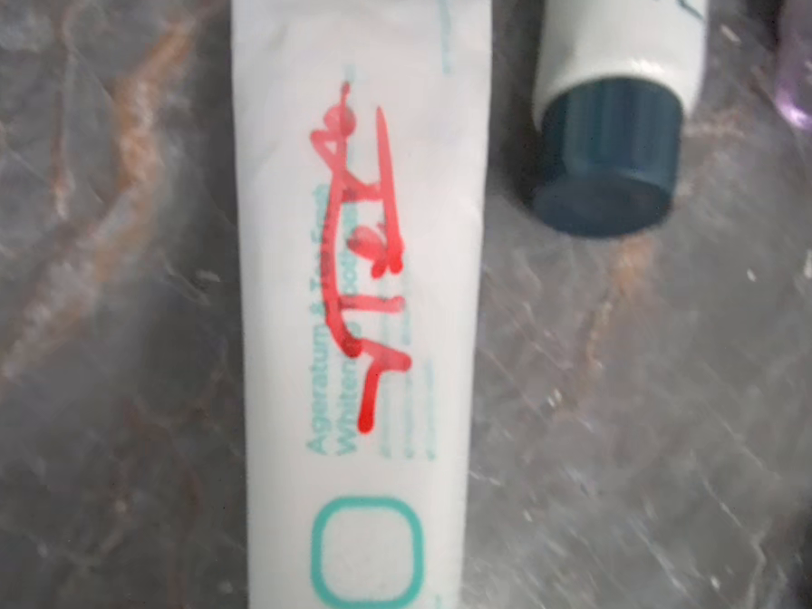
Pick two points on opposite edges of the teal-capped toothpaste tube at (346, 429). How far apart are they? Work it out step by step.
Actual span ~ 3.3 cm
Edge pixels: (245, 429), (468, 429)
Span in pixels = 468 - 245 = 223 px
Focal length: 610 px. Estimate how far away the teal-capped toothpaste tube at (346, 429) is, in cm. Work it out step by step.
Depth = focal length * actual span / span in pixels = 610 * 3.3 / 223 = 9.0 cm
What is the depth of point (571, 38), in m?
0.124
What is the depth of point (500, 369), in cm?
13.5
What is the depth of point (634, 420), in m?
0.143
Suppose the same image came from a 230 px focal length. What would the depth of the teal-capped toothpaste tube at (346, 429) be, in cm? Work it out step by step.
Depth = focal length * actual span / span in pixels = 230 * 3.3 / 223 = 3.4 cm
